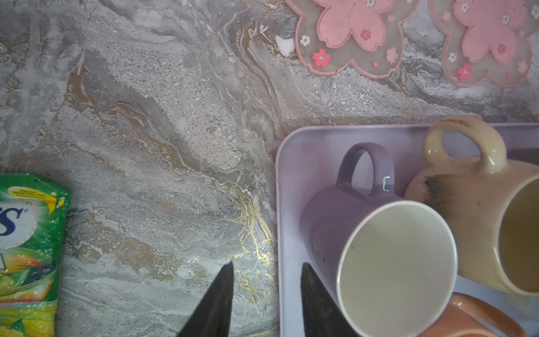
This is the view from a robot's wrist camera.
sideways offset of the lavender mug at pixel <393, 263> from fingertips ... 0.110 metres to the right.
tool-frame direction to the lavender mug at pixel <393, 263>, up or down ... Down.
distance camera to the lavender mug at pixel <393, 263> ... 0.162 metres.
